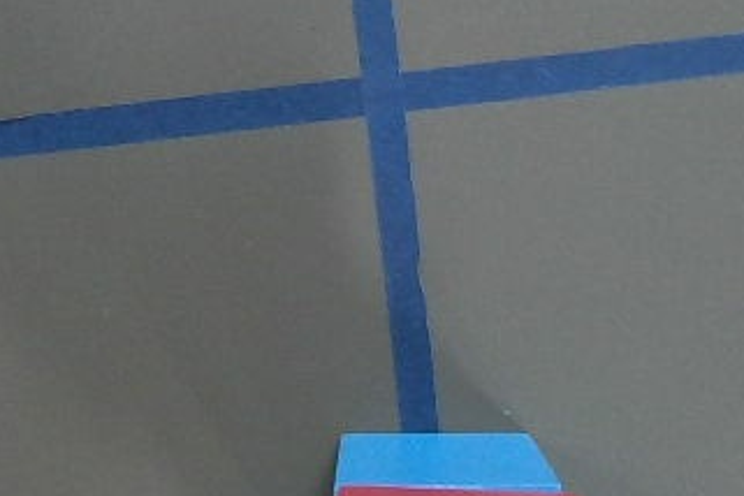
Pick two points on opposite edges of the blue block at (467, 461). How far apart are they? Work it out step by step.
Actual size ≈ 4.7 cm
Endpoints: (339, 463), (545, 461)
Apparent size = sqrt((545 - 339)^2 + (463 - 461)^2) = 206 px
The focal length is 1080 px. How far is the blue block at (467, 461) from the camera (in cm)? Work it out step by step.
Distance from the camera = focal length * actual size / apparent size = 1080 * 4.7 / 206 = 24.6 cm
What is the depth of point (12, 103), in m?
0.269
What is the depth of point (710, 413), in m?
0.272
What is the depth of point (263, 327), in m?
0.270
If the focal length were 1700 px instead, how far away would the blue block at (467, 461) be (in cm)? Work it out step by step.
Distance from the camera = focal length * actual size / apparent size = 1700 * 4.7 / 206 = 38.8 cm
